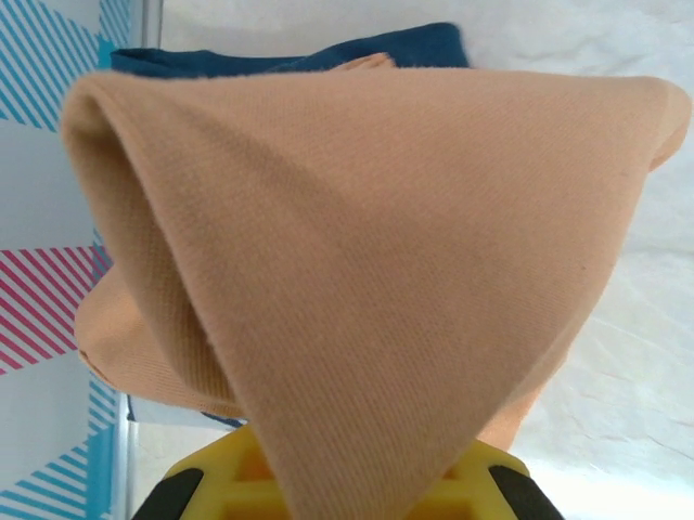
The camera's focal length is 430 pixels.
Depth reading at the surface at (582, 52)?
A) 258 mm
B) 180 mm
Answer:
A)
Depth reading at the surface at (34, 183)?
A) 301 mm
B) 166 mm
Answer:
A)
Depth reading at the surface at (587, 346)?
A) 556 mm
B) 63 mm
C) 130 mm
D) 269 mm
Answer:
D)
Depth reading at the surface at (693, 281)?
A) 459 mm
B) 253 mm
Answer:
B)
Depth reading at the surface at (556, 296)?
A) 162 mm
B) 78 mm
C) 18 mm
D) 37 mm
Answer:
B)
